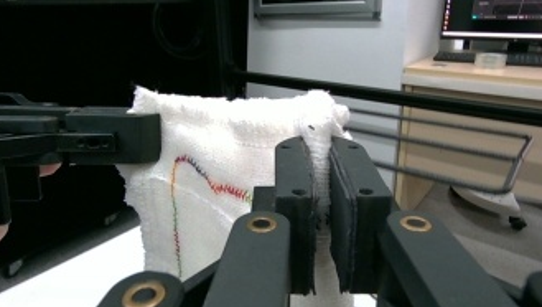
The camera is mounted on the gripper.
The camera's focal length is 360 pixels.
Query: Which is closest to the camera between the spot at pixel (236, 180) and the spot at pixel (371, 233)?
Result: spot at pixel (371, 233)
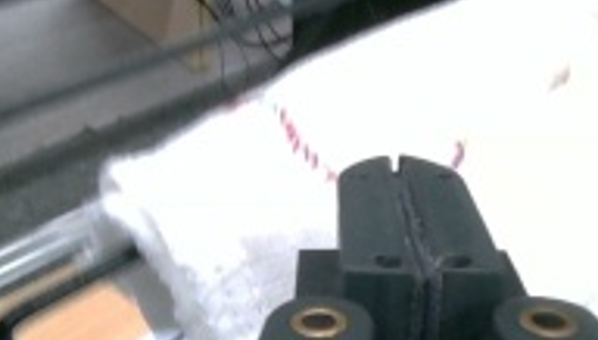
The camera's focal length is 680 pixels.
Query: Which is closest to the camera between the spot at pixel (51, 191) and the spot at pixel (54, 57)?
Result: spot at pixel (51, 191)
